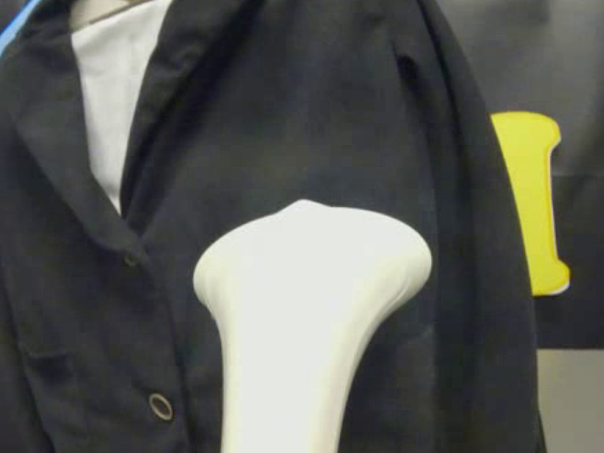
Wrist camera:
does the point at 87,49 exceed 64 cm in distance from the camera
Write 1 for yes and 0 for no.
0
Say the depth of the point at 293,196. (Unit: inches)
I'd say 10.7 in.
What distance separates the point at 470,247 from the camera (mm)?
Approximately 283 mm.
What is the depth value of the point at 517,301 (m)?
I'd say 0.262 m.
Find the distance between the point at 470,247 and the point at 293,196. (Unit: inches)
~4.8 in
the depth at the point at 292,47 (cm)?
Looks like 27.4 cm.
